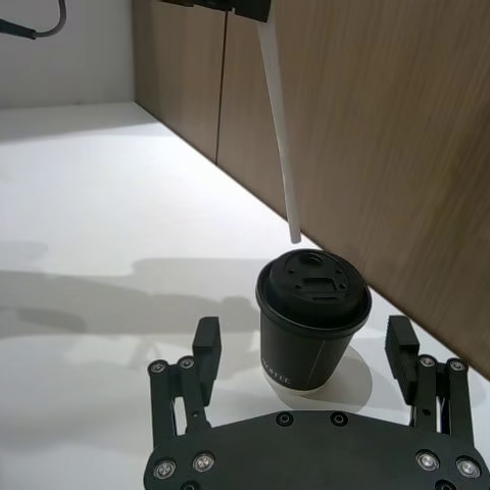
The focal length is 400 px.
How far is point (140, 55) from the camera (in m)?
0.834
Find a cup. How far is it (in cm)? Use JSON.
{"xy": [313, 300], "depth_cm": 28.4}
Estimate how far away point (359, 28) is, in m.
0.392
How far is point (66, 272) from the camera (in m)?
0.422
